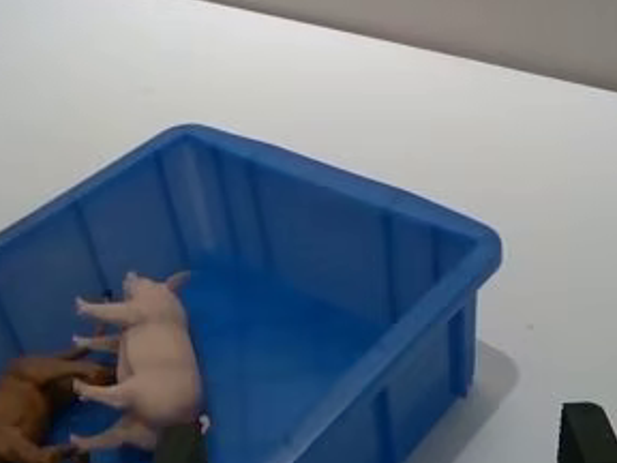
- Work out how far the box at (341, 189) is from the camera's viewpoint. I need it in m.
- 0.353 m
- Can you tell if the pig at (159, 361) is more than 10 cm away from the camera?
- Yes
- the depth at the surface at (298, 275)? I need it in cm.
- 39.9 cm
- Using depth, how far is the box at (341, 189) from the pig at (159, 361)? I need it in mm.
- 101 mm
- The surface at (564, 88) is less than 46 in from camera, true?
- Yes
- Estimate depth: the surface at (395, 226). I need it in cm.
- 34.1 cm
